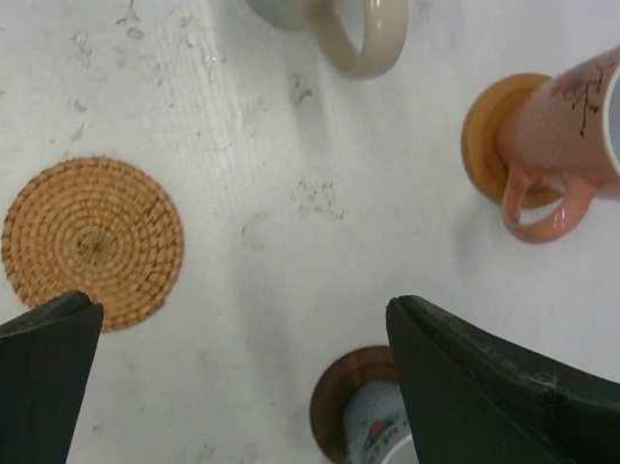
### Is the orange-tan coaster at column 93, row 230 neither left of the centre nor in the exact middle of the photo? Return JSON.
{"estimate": "no"}

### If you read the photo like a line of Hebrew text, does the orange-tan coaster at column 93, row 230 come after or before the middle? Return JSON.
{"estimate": "after"}

